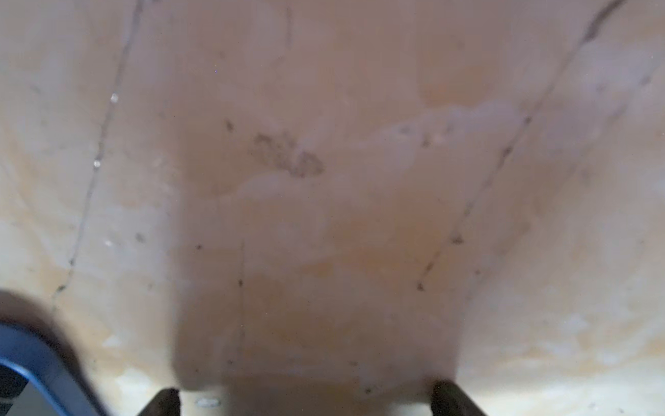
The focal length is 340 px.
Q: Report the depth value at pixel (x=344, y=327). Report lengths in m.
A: 0.082 metres
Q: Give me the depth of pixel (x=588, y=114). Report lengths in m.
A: 0.056 metres
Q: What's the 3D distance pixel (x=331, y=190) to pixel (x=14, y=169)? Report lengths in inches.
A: 2.3 inches
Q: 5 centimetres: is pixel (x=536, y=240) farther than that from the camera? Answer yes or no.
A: Yes
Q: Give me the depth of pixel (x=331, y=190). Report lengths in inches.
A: 2.4 inches
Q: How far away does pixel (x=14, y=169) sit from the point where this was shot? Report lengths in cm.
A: 5.9 centimetres
